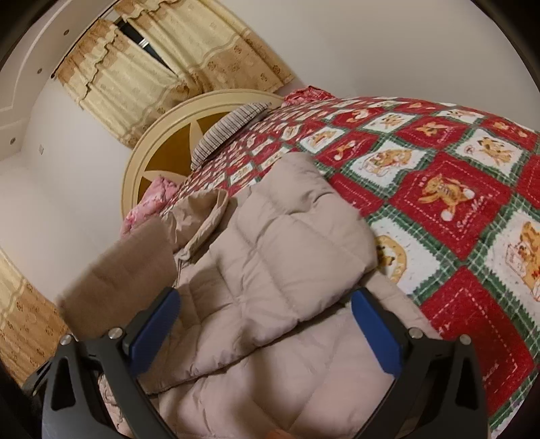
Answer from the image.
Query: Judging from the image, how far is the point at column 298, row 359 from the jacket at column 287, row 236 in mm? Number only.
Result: 90
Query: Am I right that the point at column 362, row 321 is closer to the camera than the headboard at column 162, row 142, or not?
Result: yes
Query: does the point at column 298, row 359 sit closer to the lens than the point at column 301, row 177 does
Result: yes
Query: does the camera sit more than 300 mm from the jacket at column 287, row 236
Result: no
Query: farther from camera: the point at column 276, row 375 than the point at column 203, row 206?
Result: no
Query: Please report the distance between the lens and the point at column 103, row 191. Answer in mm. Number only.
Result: 1497
